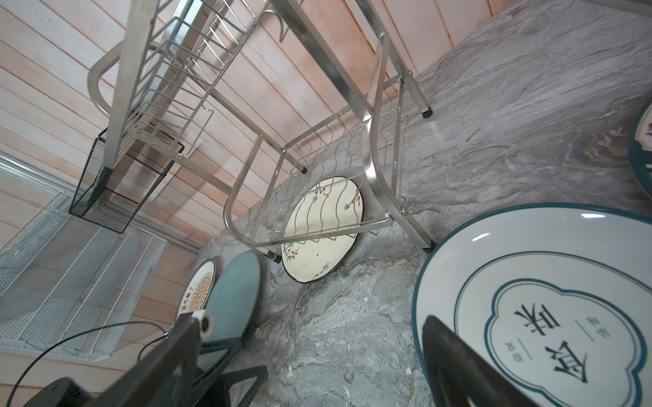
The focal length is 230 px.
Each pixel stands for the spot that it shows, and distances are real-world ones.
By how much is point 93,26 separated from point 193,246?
709mm

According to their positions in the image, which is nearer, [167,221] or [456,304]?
[456,304]

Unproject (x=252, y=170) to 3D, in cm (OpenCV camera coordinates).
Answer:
(-17.3, -8.3, 69.0)

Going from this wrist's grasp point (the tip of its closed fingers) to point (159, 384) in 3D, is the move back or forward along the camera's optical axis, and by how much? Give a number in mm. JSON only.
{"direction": "back", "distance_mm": 32}

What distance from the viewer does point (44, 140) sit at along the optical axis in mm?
640

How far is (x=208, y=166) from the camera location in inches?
27.23

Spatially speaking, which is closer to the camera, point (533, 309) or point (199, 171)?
point (533, 309)

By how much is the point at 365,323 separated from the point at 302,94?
1.493ft

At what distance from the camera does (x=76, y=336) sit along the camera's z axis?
55.8 cm

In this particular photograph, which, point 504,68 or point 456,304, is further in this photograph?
point 504,68

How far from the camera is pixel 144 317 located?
0.754 m

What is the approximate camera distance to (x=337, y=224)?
41.6cm

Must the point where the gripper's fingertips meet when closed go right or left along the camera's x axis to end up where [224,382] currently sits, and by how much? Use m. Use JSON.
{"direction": "left", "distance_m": 0.113}

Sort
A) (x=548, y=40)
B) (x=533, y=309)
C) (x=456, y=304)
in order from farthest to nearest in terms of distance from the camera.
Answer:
(x=548, y=40)
(x=456, y=304)
(x=533, y=309)

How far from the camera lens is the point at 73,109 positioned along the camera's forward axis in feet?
1.893

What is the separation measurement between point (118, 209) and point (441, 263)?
0.849 m

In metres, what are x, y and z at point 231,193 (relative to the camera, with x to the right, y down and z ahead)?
(-0.153, -0.012, 0.445)

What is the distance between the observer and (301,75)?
503 millimetres

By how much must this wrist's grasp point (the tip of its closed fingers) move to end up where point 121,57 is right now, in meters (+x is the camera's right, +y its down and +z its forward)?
(-0.129, -0.143, 0.064)

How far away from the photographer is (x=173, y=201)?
0.797m

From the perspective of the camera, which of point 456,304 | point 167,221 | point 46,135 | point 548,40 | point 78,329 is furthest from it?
point 167,221

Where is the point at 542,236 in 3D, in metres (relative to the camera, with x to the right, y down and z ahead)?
(0.204, 0.030, 0.199)

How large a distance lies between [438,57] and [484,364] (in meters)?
0.548

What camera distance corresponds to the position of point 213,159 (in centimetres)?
67.3

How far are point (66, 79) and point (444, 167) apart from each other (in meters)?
0.815

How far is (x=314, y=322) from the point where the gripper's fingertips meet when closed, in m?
0.282

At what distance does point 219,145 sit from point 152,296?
570 mm
